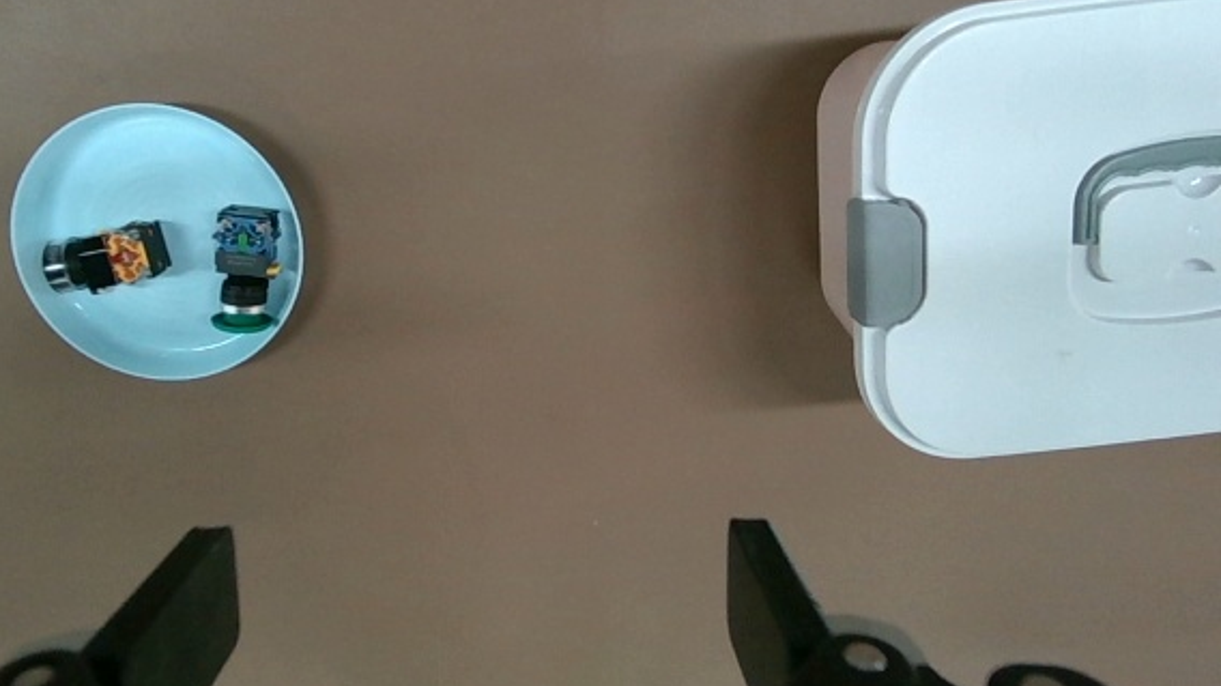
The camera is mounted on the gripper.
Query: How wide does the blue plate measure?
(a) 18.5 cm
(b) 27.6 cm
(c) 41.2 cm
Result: a
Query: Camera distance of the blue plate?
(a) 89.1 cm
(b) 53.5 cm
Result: b
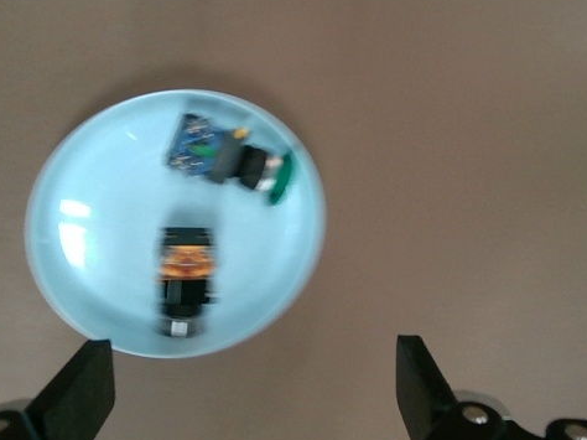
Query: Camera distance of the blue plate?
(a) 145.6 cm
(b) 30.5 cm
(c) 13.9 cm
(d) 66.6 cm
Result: b
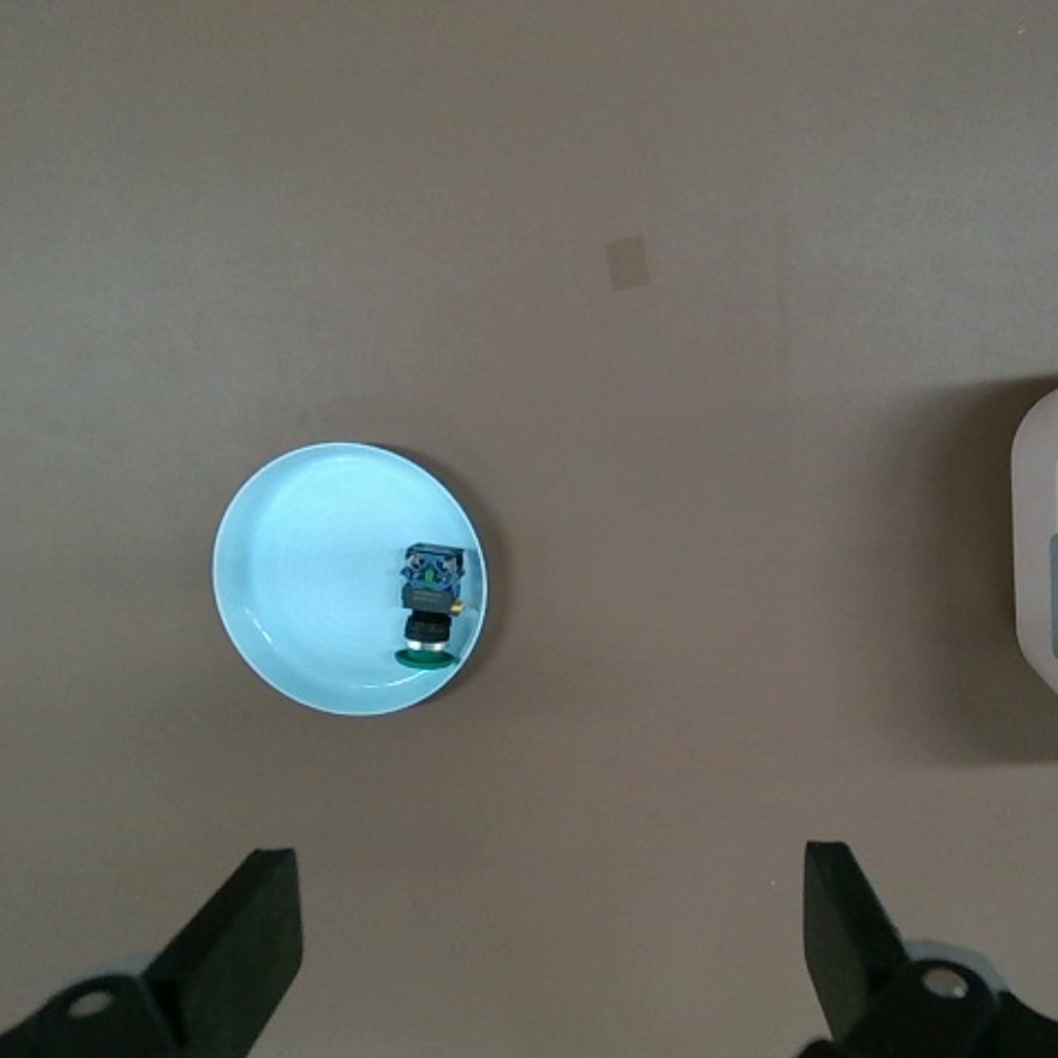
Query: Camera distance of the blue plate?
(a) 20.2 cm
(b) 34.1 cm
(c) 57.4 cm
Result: c
